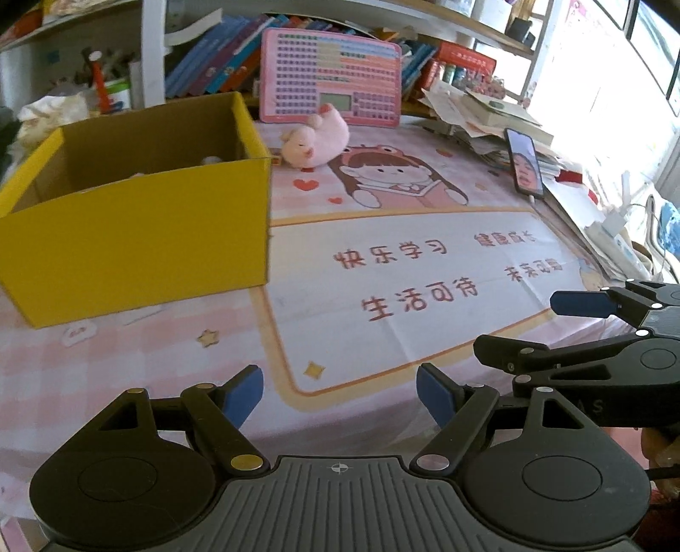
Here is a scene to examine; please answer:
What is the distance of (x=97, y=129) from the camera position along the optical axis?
10.12 inches

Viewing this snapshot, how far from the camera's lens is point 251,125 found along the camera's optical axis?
0.744 feet

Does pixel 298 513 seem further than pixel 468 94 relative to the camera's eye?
No

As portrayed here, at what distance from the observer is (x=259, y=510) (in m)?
0.046

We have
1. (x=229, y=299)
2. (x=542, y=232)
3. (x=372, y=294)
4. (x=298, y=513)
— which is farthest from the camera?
(x=542, y=232)

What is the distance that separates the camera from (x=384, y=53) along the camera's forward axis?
0.566 m

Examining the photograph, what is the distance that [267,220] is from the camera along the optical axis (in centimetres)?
22.5

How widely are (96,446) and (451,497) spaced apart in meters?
0.081

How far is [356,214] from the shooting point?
0.374m

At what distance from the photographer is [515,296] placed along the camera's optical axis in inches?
12.84

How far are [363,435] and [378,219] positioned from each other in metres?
0.256

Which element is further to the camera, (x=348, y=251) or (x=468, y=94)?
(x=468, y=94)

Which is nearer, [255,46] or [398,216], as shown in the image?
[398,216]

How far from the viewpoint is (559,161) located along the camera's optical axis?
0.604 m

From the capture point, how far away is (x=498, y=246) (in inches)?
15.35

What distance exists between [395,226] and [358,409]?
0.232 meters

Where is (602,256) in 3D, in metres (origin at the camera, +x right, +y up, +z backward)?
(0.471, 0.066, -0.427)

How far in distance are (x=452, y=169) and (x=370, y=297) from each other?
0.400 meters

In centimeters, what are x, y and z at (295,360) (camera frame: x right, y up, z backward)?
(-3.4, -5.0, -23.0)

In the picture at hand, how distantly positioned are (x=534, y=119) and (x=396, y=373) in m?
0.775

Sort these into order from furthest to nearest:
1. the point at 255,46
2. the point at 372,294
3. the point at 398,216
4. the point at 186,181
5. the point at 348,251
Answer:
the point at 255,46, the point at 398,216, the point at 348,251, the point at 372,294, the point at 186,181

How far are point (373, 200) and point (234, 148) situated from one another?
19.4 centimetres

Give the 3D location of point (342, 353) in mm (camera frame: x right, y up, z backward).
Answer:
(1, -47, -241)
